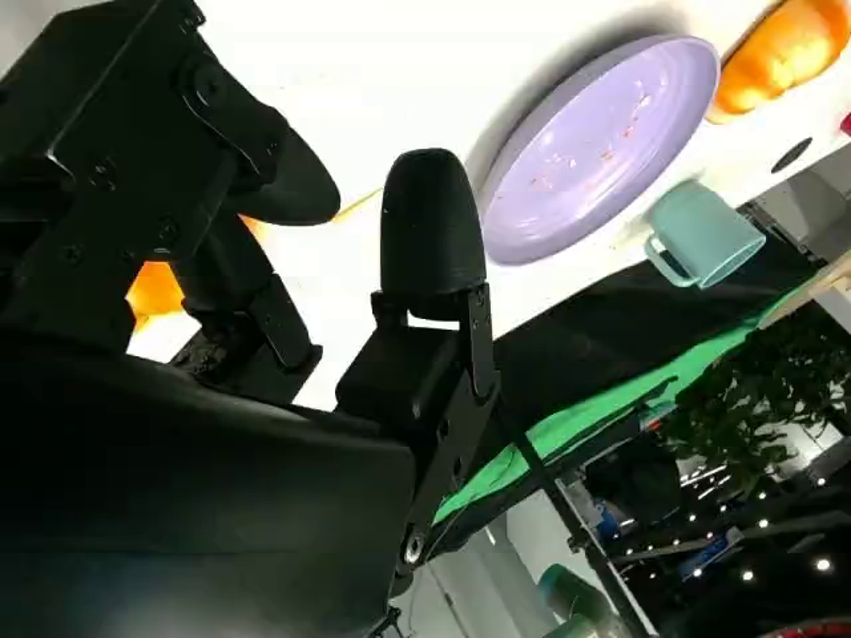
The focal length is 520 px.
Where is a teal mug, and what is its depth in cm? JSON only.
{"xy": [705, 235], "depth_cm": 51.3}
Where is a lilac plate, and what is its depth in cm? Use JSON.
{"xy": [616, 122], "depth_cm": 36.8}
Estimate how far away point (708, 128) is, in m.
0.46
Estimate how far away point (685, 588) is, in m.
5.38
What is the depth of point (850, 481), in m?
4.21
